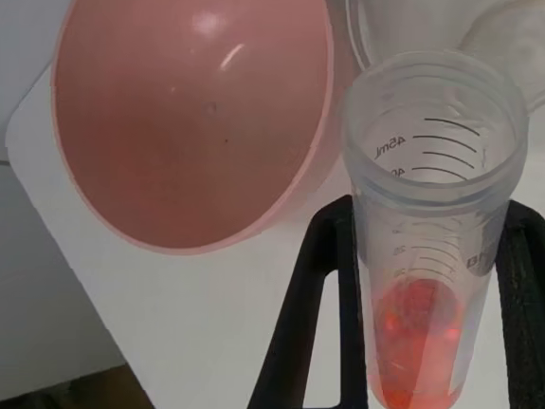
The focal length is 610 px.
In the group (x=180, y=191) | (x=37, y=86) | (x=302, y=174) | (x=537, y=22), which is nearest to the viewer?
(x=302, y=174)

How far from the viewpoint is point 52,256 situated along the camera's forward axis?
0.617 metres

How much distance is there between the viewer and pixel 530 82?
0.265 meters

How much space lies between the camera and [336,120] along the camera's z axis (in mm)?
246

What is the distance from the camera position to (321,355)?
12.71 inches

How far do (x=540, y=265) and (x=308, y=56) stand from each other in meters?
0.236

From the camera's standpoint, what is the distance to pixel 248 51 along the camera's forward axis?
0.335 m

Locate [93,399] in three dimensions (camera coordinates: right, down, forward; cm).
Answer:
(-42.0, 47.0, 152.8)

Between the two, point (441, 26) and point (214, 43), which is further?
point (214, 43)

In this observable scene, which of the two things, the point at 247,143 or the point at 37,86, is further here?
the point at 37,86

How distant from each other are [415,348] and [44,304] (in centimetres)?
61.7

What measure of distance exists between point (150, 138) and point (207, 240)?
0.263ft

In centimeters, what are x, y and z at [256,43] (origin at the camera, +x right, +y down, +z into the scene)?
(-0.7, -8.4, 33.2)

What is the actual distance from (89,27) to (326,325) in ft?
0.609

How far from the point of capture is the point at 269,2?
31.4 cm

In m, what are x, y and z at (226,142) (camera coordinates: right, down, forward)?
(-0.023, -0.033, 0.342)

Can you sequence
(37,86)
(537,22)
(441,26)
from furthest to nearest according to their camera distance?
(37,86) → (441,26) → (537,22)

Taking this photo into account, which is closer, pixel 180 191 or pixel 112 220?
pixel 112 220

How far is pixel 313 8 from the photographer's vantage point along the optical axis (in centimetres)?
29.8

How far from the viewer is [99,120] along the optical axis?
0.321m

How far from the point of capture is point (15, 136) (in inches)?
17.49

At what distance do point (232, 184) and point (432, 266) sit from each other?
8.98 inches

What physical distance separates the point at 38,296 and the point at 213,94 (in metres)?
0.406
